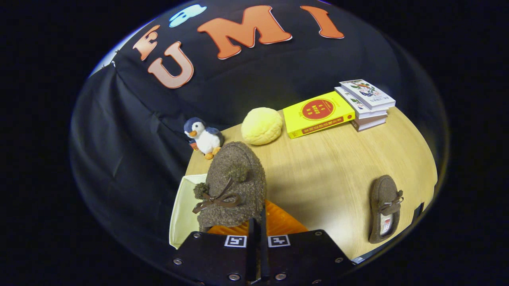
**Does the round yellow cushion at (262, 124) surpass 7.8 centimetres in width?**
Yes.

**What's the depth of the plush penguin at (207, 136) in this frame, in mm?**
About 568 millimetres.

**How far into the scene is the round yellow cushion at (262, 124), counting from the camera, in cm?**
About 46.3 centimetres.

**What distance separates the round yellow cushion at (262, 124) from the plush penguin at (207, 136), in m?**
About 0.272 metres.

